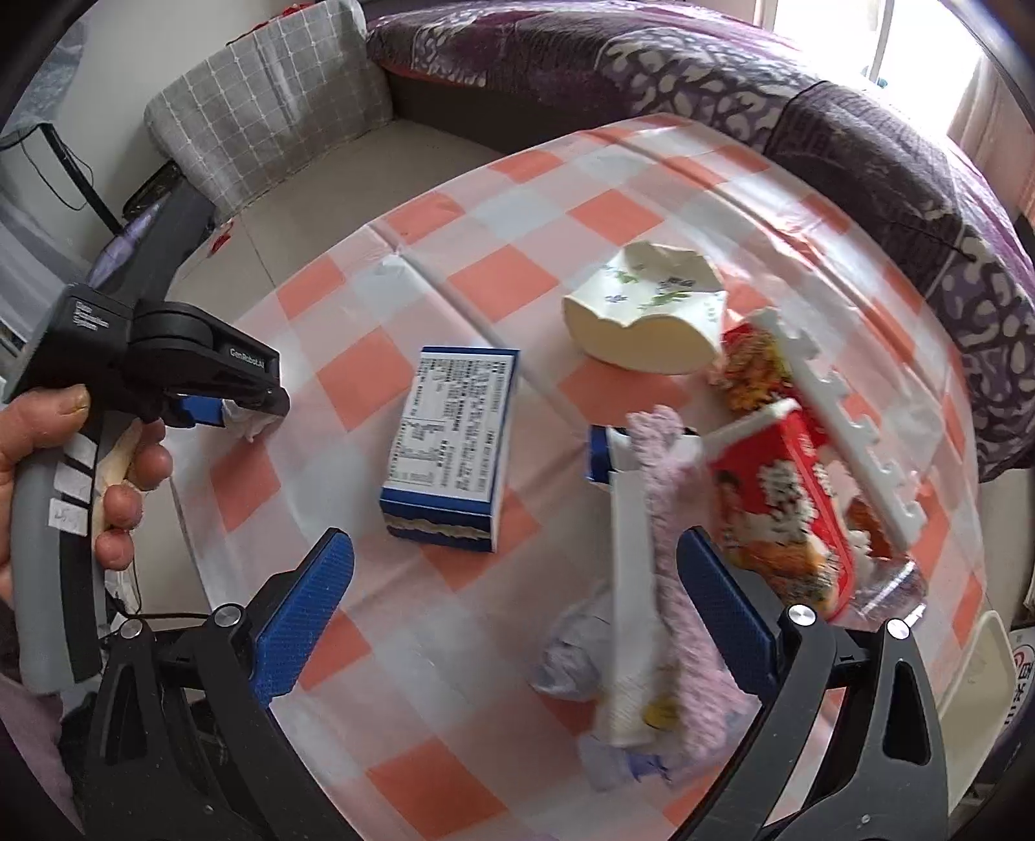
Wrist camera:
Locate the pink fuzzy cloth and estimate the distance from the camera (cm).
(662, 475), 14.6 centimeters
Give a pixel on the white toothed strip, and its distance along the optical axis in cm.
(848, 447), 14.2 centimeters
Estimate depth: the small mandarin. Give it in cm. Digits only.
Small mandarin not visible.
Where in the image do you see a red snack packet, and how far from the camera (in cm)?
(783, 512), 11.0 centimeters
Does the photo show a crushed paper cup? Write 1 for yes and 0 for no.
1
